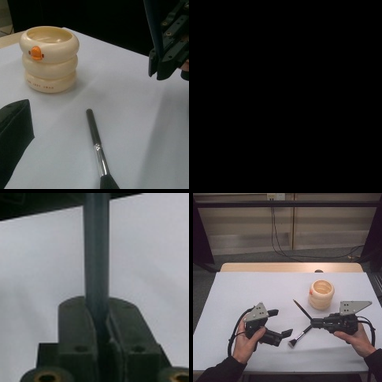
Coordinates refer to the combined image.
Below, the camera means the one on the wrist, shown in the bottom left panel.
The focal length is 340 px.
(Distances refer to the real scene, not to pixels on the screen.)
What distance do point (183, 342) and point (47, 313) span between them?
132 mm

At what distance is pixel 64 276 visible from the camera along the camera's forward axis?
395 millimetres

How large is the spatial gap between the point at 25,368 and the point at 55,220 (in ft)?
0.99

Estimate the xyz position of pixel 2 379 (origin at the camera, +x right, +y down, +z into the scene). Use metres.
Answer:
(-0.077, 0.076, 0.272)

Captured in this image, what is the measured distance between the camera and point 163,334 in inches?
12.05

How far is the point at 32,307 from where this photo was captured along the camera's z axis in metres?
0.35

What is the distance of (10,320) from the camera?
0.34m

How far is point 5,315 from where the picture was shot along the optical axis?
342 mm

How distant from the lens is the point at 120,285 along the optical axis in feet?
1.22

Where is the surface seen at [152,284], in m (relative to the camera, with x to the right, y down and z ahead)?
(0.061, -0.003, 0.369)

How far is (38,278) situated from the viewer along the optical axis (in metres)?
0.40

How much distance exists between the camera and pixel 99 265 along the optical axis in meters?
0.09

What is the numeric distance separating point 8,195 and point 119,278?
177 millimetres

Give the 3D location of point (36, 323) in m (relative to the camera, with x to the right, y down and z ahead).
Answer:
(-0.057, 0.035, 0.328)

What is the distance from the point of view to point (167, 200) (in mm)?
556
